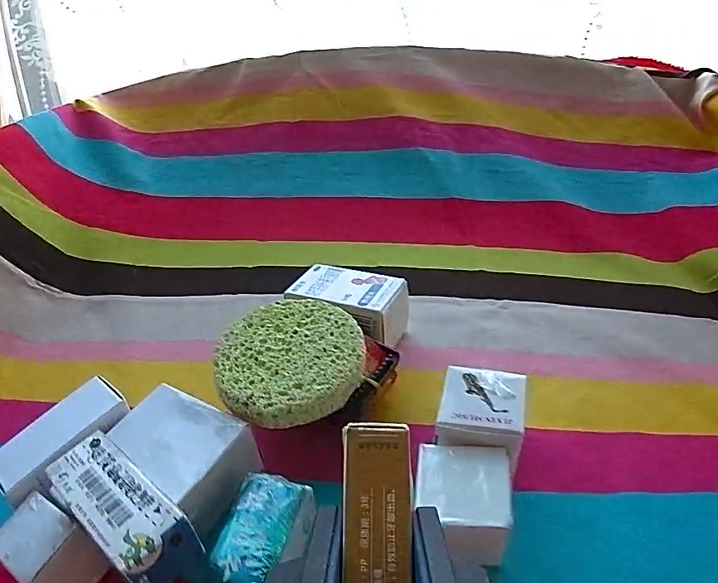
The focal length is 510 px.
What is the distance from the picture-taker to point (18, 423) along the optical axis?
284 mm

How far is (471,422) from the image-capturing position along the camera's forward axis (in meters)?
0.21

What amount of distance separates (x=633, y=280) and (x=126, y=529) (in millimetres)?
403

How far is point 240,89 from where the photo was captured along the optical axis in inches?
22.47

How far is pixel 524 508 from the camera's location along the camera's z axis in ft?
0.70

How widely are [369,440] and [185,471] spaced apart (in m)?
0.13

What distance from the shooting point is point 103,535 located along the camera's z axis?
151mm

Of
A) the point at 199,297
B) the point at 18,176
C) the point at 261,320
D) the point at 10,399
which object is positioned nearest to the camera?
the point at 261,320

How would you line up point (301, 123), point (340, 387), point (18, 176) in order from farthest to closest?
point (301, 123) > point (18, 176) > point (340, 387)

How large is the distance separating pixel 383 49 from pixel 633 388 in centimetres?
47.1

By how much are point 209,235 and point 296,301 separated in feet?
0.75

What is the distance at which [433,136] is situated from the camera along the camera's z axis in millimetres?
519

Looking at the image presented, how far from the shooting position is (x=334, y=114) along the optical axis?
0.54 meters

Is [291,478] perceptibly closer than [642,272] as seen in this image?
Yes

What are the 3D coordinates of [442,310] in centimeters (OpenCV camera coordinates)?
(5.9, 1.3, 35.6)

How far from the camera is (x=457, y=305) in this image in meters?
0.36

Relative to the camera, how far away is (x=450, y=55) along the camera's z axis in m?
0.56

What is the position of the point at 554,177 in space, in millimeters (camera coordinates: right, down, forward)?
(196, -123, 487)

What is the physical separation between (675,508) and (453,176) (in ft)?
1.22

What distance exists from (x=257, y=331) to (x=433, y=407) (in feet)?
0.35

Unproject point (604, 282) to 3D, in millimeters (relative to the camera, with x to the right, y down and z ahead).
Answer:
(200, -13, 385)

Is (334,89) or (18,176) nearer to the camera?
(18,176)

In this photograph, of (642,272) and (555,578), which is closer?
(555,578)
